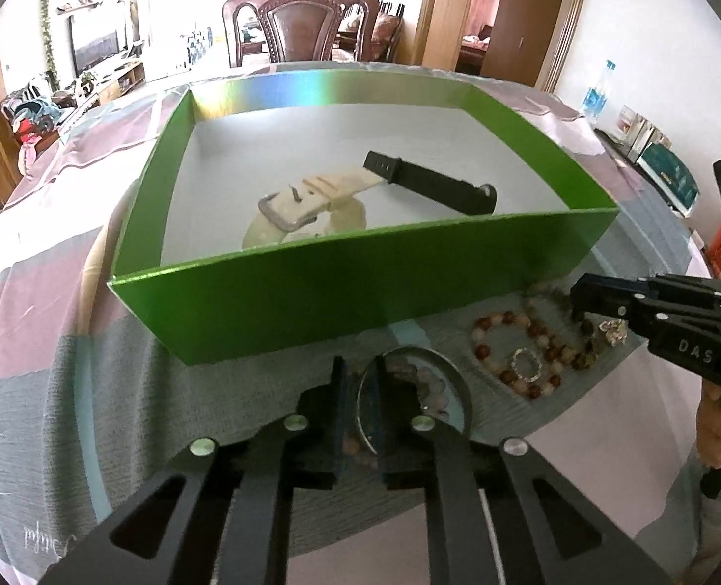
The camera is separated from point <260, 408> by 13 cm.
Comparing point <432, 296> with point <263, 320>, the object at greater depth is point <432, 296>.
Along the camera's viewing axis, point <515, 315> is 17 cm out.
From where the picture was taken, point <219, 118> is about 21 cm away.
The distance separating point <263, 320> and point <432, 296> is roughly 8 cm.
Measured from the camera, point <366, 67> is 47 cm away.
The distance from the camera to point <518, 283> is 17 cm.
